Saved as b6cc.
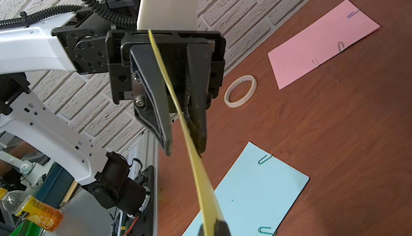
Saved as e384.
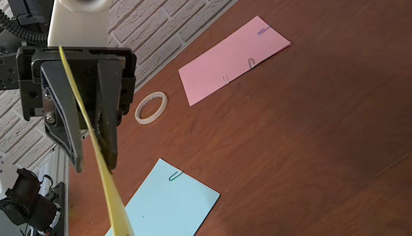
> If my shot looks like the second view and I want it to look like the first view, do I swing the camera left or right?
Left.
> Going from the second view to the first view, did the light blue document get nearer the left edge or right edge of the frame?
Right edge.
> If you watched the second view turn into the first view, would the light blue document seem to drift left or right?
Right.
